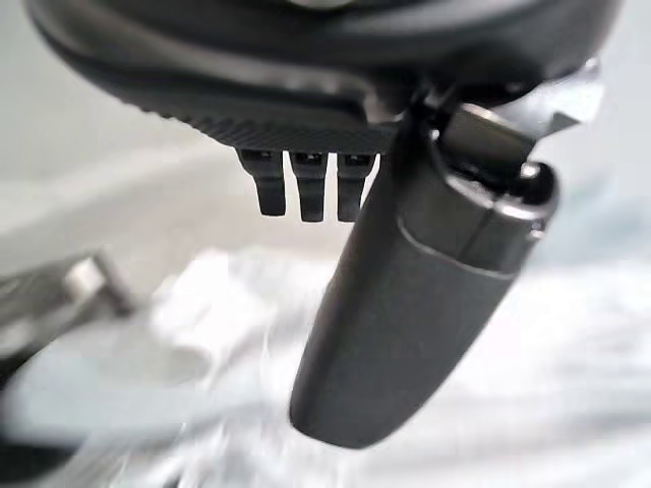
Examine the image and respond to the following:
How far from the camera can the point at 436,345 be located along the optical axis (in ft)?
0.25

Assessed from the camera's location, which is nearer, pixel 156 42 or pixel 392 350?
pixel 156 42

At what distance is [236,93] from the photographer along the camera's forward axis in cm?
5.4

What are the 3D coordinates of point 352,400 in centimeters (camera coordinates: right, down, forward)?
(0.3, 4.0, 8.5)

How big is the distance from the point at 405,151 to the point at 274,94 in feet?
0.09

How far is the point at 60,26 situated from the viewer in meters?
0.05

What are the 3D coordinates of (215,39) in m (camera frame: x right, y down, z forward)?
(-0.019, -0.033, 0.047)

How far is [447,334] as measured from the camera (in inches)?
3.00

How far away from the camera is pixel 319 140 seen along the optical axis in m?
0.07

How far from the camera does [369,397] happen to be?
0.277 feet

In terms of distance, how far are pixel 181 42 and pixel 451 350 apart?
0.265 feet

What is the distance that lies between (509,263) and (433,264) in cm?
1.5

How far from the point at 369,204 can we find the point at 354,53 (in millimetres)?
33

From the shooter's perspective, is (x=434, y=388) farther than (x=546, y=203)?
Yes

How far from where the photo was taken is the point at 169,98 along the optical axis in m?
0.05

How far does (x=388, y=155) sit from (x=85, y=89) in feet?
1.01

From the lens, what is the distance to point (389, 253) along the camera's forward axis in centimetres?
7.1

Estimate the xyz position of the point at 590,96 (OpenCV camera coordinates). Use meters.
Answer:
(0.045, -0.029, 0.055)

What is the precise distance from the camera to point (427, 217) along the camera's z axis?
2.51 inches

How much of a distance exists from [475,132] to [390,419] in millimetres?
79
